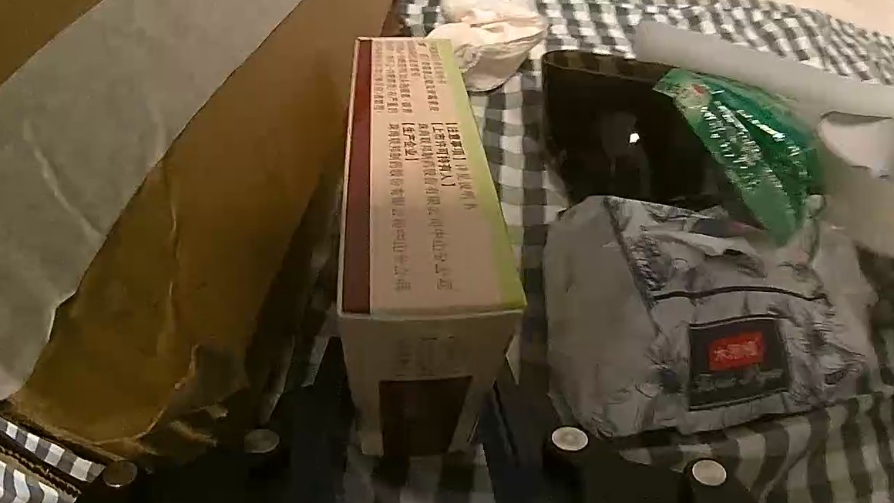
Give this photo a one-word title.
Packaging

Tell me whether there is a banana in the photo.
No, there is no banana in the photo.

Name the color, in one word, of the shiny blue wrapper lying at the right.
Green

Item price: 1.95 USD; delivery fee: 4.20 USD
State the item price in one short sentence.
The item price is 1.95 USD.

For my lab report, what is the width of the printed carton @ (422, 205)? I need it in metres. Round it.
0.03

